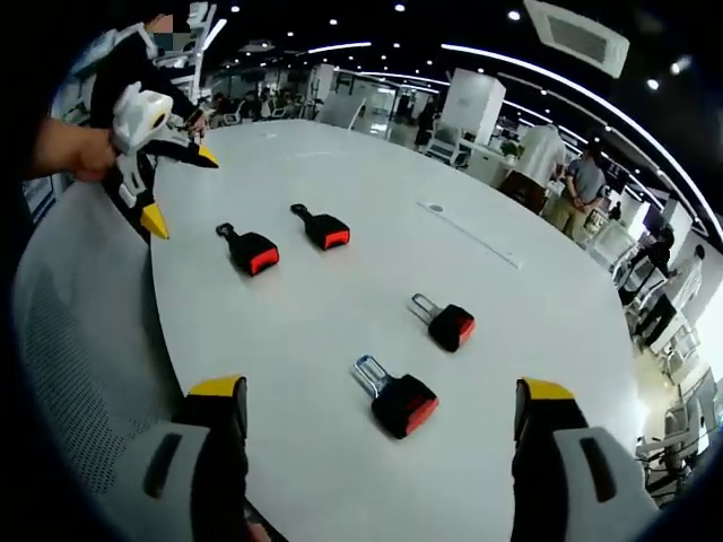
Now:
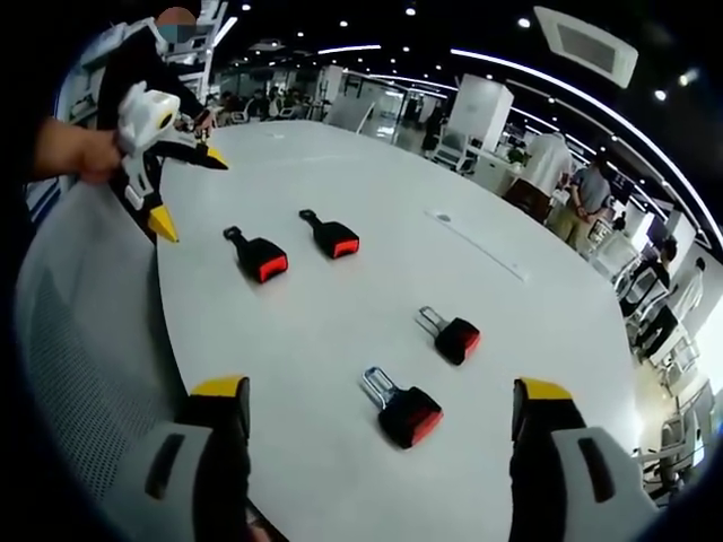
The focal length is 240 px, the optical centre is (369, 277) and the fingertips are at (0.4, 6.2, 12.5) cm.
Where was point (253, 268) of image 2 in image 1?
[245, 261]
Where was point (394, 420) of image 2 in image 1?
[388, 409]
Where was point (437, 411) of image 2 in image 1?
[432, 399]
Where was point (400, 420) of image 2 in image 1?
[393, 409]
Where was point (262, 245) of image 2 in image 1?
[253, 239]
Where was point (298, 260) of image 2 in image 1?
[290, 253]
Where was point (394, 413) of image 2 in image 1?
[388, 402]
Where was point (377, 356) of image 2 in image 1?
[370, 345]
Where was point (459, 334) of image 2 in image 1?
[453, 321]
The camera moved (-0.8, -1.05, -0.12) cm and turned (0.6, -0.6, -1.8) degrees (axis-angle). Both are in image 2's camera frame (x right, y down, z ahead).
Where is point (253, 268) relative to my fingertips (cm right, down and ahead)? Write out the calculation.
Match in image 1: (245, 261)
Lens distortion: small
Without the rotation = (245, 261) rotated by (-0.6, 0.6, 1.8) degrees = (249, 260)
Shift in y = 260 - 268 = -8 px, too small to triangulate
Depth by eye ~ 28.1 cm
Right of the camera ~ -14.8 cm
Down from the camera ~ -1.2 cm
Offset = (right, down, depth) - fingertips = (-14.8, -1.2, 28.1) - (0.4, 6.2, 12.5) = (-15.2, -7.4, 15.6) cm
If I closed now, would that point be between the fingertips? no
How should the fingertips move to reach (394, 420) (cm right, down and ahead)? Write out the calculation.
Match in image 1: (388, 409)
Lens distortion: too large to triangulate
Depth by eye ~ 18.7 cm
Right of the camera ~ 2.3 cm
Down from the camera ~ 12.9 cm
Offset = (right, down, depth) - fingertips = (2.3, 12.9, 18.7) - (0.4, 6.2, 12.5) = (1.9, 6.7, 6.2) cm
If I closed now, would that point be between the fingertips? no
